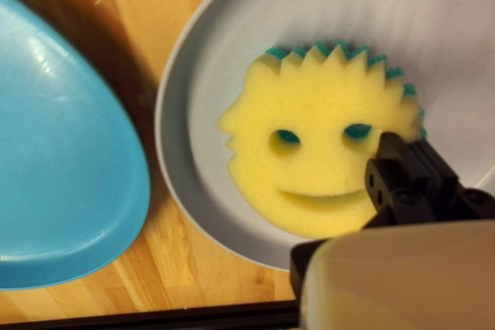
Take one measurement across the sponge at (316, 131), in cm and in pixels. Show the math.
Actual size: about 10.2 cm
Edge pixels: (265, 219), (366, 47)
Apparent size = sqrt((366 - 265)^2 + (219 - 47)^2) = 199 px
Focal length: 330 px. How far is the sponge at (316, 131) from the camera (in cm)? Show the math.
Distance = focal length * actual size / apparent size = 330 * 10.2 / 199 = 16.9 cm
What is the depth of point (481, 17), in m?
0.178
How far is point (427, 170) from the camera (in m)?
0.122
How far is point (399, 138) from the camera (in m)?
0.141
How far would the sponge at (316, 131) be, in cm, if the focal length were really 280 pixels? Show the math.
Distance = focal length * actual size / apparent size = 280 * 10.2 / 199 = 14.4 cm
